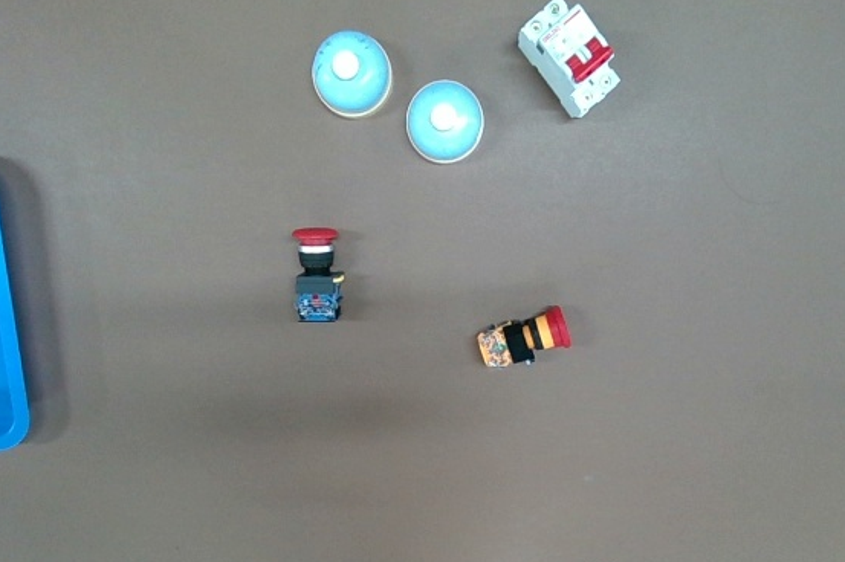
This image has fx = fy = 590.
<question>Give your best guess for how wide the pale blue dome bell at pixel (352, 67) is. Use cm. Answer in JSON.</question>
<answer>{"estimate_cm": 6.0}</answer>
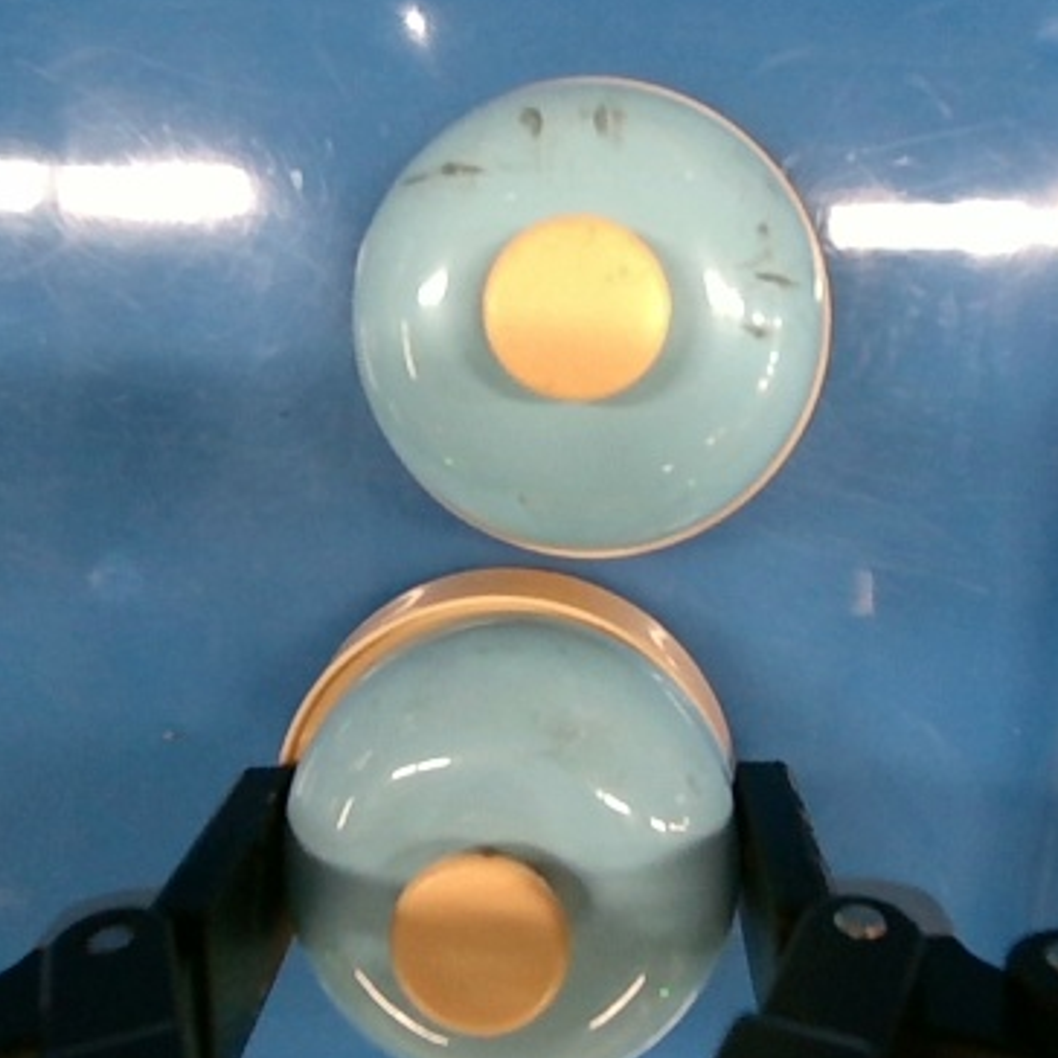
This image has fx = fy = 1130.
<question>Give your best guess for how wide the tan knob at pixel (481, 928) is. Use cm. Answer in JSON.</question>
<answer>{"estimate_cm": 2.0}</answer>
